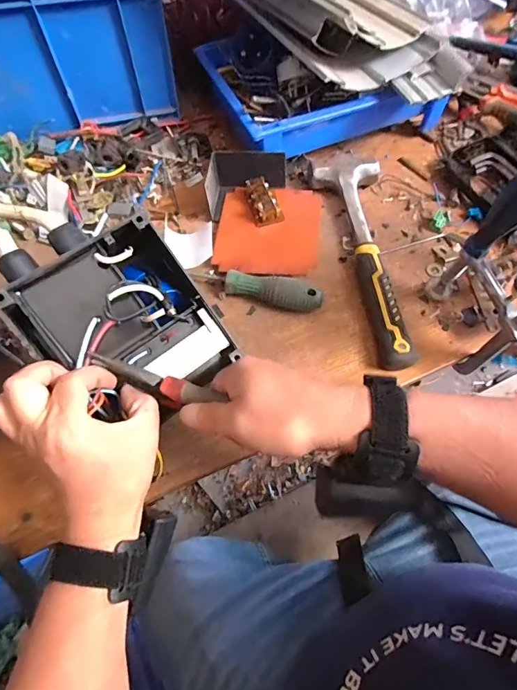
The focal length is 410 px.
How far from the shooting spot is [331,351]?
1.463 feet

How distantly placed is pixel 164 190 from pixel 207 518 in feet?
2.60

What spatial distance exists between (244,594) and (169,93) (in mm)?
662

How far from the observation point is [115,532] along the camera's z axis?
0.28 m

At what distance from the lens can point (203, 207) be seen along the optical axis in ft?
1.76

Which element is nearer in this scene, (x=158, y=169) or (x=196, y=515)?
(x=158, y=169)

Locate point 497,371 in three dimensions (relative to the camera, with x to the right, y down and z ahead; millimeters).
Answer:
(685, 75, 1142)

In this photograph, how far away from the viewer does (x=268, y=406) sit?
25.3cm

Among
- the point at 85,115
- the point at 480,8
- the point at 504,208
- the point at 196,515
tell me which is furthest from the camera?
the point at 196,515

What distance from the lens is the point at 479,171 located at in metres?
0.54

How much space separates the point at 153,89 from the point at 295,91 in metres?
0.20

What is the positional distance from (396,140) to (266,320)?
0.36 metres

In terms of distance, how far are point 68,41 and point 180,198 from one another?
0.22 metres

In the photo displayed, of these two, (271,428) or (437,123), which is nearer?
(271,428)

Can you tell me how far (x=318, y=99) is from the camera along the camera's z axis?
1.726 feet

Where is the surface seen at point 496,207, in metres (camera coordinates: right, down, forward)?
(0.217, -0.124, 0.359)

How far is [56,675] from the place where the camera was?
24.2 cm

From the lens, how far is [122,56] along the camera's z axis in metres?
0.52

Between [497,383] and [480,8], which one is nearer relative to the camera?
[480,8]

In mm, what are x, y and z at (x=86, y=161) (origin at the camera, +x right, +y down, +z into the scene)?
(-227, -244, 543)

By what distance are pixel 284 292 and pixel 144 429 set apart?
218 millimetres

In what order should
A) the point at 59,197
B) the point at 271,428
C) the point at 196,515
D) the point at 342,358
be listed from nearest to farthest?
the point at 271,428, the point at 342,358, the point at 59,197, the point at 196,515

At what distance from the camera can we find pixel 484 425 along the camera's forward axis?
231 millimetres
